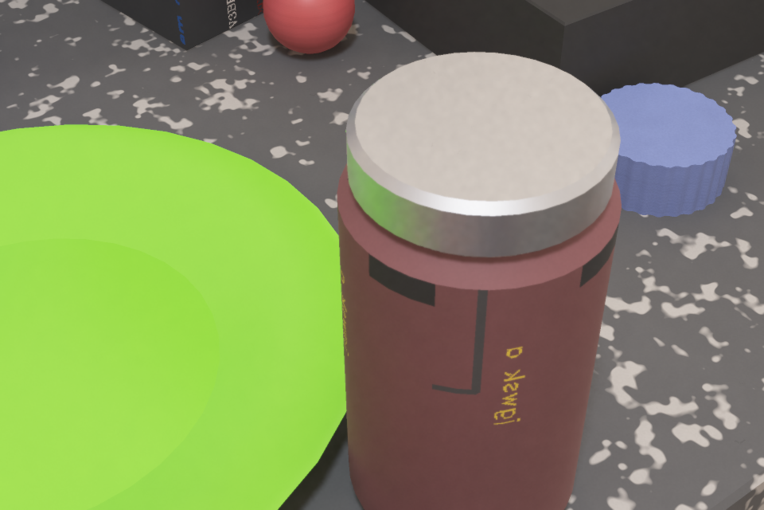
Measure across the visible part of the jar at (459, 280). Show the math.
Actual size: about 6.1 cm
Opposite edges: (341, 280), (608, 280)
Size in pixels = 608 - 341 = 267 px
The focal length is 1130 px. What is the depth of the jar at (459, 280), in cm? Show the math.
Distance from the camera = focal length * actual size / size in pixels = 1130 * 6.1 / 267 = 25.8 cm
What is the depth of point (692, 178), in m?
0.405
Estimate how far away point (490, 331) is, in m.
0.244
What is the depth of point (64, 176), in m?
0.414
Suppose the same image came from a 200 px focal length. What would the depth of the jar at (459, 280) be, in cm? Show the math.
Distance from the camera = focal length * actual size / size in pixels = 200 * 6.1 / 267 = 4.6 cm
